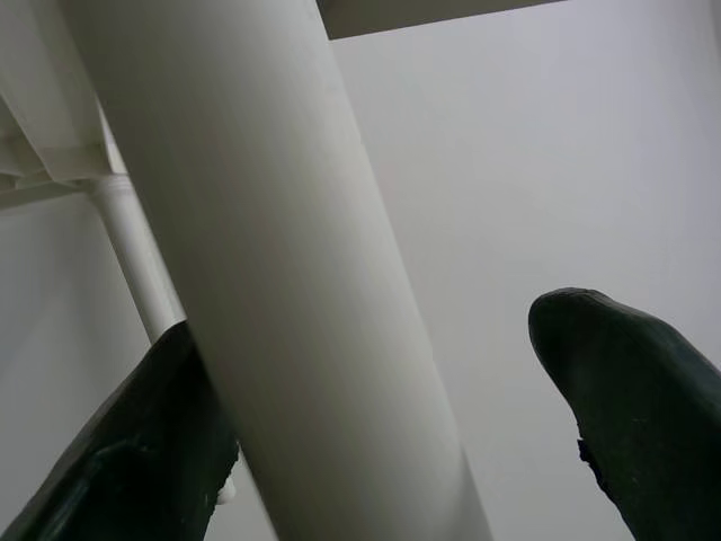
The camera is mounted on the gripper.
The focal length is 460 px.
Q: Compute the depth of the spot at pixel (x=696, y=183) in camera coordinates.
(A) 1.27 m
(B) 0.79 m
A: B
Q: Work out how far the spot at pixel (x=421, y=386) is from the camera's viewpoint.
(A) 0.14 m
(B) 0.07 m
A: B
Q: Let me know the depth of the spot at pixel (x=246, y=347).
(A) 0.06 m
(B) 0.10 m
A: A
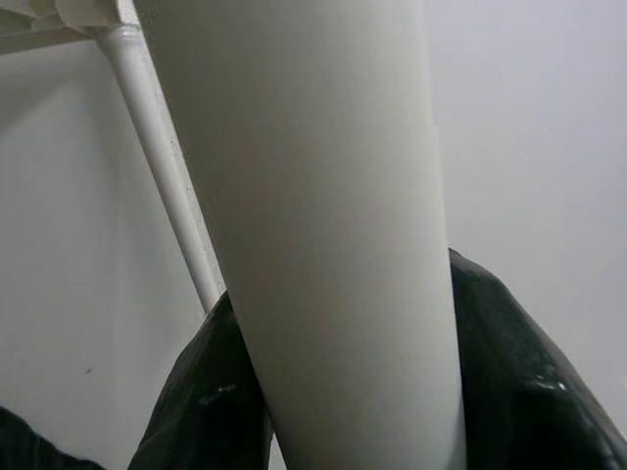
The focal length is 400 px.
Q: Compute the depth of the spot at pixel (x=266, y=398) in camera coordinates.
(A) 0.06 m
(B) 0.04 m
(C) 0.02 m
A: A
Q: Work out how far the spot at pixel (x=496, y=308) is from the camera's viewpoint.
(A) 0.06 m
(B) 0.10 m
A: A
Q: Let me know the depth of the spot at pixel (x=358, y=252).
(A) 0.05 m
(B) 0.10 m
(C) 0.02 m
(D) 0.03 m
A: A
